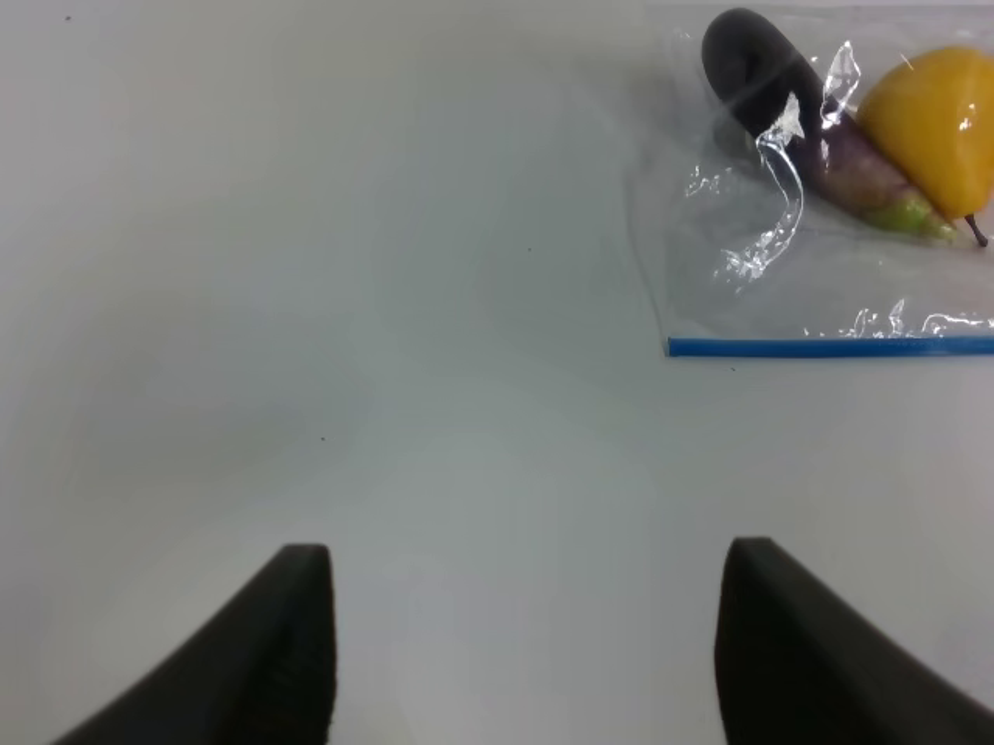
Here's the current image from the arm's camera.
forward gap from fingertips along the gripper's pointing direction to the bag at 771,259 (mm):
348
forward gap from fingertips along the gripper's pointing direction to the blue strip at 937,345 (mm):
302
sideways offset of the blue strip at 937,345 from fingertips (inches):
7.7 right
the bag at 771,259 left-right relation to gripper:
right
